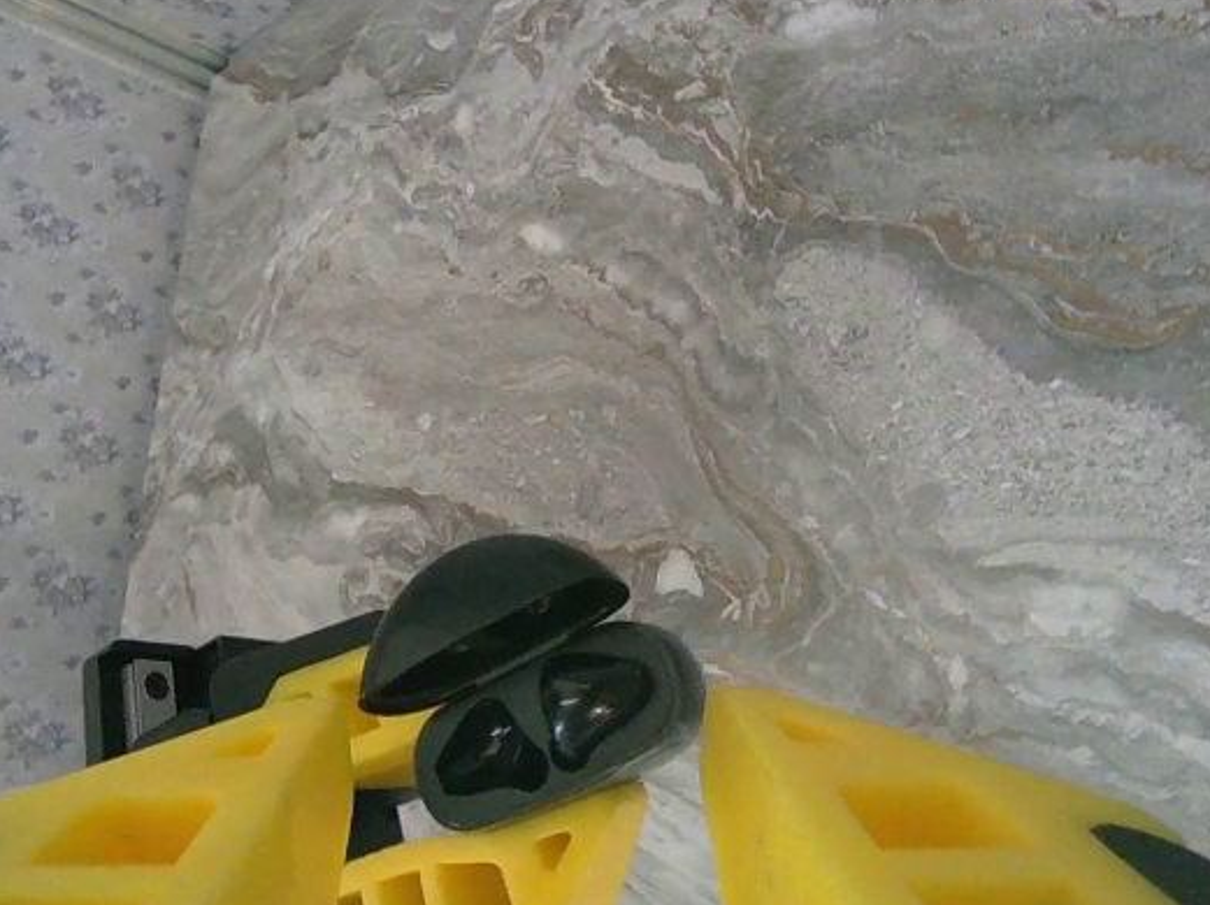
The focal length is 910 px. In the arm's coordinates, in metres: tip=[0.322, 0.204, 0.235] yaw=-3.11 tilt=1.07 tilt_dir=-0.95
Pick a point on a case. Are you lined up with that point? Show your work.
Case: at (563, 729)
Going straight down, the gripper lands at: (1123, 730)
Gap right in the image ≈ -0.030 m
Gap up in the image ≈ 0.001 m
Image right, in the arm's axes = (cos(yaw), sin(yaw)) = (cos(-3.11), sin(-3.11)) = (-1.000, -0.032)
Image up, in the arm's axes = (-sin(yaw), cos(yaw)) = (0.032, -1.000)
Move = gap right × image right + gap up × image up = -0.030 × (-1.000, -0.032) + 0.001 × (0.032, -1.000) = (0.030, 0.000) m
Target = tip + move = (0.322, 0.204) + (0.030, 0.000) = (0.352, 0.204) m
Distance to move = √(0.030² + 0.000²) = 0.030 m
Lined up (within 0.02 m)? 0.030 ≥ 0.02, so no
